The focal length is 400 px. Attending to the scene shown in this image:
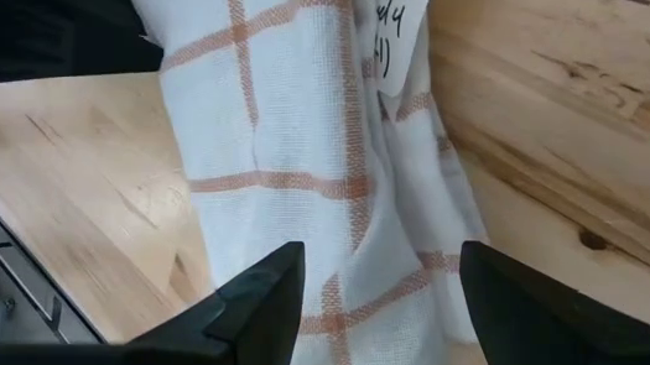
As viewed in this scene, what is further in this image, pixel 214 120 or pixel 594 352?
pixel 214 120

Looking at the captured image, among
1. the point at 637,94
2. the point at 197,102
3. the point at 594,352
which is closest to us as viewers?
the point at 594,352

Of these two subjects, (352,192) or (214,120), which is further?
(214,120)

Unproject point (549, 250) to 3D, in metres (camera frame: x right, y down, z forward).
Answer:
(0.078, 0.024, 0.134)

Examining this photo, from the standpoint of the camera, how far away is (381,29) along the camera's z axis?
0.437 feet

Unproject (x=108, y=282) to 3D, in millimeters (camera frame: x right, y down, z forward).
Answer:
(-166, 77, 316)

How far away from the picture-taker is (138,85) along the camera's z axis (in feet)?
0.808

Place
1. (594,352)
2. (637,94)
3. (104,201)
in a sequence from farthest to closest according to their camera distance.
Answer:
(104,201)
(637,94)
(594,352)

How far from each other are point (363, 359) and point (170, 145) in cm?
16.9

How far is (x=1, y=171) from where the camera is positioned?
0.383m

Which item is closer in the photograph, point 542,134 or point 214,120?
point 542,134

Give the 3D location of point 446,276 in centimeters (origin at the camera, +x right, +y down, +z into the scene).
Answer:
(4.3, 3.3, 13.7)

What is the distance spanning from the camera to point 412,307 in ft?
0.434

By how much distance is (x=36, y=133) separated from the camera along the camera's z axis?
1.087ft

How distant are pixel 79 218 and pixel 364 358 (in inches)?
10.90

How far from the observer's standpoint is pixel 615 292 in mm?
125

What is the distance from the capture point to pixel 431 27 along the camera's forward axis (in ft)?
0.468

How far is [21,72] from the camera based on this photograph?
18.6 centimetres

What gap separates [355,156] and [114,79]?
0.200 metres

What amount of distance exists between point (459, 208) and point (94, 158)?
0.856ft

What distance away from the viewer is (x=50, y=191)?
340mm

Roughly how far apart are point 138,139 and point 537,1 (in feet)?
0.753
